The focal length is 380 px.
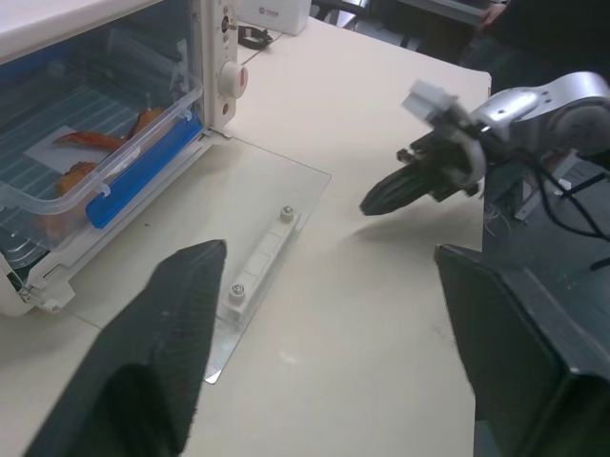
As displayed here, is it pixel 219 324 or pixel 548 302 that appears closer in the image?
pixel 548 302

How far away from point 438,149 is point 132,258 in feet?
0.902

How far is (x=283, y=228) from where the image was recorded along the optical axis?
0.356 metres

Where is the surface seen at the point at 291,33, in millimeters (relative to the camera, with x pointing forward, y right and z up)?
(672, -25, 354)

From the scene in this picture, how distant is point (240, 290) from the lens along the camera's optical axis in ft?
0.989

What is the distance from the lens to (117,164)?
26.0 cm

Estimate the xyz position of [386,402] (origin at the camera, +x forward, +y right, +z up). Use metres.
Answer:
(0.264, 0.057, -0.122)

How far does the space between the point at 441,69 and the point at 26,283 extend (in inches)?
28.09

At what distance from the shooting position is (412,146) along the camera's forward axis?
351 millimetres

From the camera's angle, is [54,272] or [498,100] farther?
[498,100]

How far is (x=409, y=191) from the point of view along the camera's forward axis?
1.142 ft

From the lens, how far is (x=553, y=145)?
0.328m

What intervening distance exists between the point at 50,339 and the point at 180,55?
0.836 ft

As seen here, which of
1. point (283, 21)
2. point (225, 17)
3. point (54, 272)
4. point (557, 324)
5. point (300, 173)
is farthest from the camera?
point (283, 21)

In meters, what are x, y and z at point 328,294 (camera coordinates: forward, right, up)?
(0.317, 0.019, -0.054)

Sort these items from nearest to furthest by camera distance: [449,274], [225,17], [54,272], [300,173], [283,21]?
[449,274], [54,272], [225,17], [300,173], [283,21]

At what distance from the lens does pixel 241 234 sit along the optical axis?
0.347m

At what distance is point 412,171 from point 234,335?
0.692ft

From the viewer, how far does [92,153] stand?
1.084 ft

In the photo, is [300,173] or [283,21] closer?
[300,173]

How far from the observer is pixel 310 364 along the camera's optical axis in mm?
275

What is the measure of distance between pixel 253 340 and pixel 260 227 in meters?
0.115

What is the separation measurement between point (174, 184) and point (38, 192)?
0.117 meters
